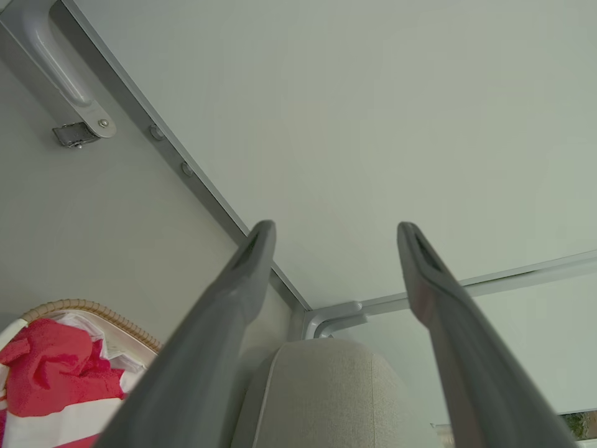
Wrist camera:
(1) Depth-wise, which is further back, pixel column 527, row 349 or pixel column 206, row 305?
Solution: pixel column 527, row 349
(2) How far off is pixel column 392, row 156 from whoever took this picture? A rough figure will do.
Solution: approximately 23 in
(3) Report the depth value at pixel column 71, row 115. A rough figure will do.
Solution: approximately 20 in
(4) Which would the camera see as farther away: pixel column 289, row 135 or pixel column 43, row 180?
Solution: pixel column 289, row 135
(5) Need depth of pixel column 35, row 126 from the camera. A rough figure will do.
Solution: approximately 19 in
